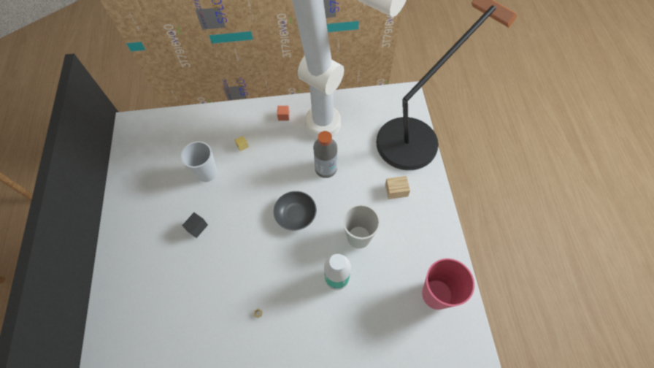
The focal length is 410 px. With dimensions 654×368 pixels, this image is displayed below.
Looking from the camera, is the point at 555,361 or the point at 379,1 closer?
the point at 379,1

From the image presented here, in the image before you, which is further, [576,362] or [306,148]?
[576,362]

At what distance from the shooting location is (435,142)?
3.300ft

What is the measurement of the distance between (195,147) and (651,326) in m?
1.880

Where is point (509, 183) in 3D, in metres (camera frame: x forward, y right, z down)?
(1.962, 0.871, -0.002)

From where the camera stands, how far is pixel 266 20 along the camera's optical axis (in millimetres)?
1230

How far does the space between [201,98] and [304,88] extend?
380 millimetres

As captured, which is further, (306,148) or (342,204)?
(306,148)

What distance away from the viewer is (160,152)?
3.362 feet

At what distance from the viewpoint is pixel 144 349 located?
2.682 feet

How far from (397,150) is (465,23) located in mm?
1818

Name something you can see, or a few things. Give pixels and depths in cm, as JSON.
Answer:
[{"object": "block", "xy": [195, 225], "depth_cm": 89.4}, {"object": "cube", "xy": [283, 112], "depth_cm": 103.9}, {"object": "cup", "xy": [447, 284], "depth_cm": 85.5}]

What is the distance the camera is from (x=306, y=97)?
109.7 cm

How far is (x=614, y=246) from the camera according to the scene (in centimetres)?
181.4

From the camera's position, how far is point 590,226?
1.858 meters

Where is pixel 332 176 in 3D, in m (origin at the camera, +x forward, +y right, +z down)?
(0.987, 0.013, -0.018)

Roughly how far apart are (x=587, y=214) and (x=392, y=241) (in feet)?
4.690

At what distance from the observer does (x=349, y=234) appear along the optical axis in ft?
2.691
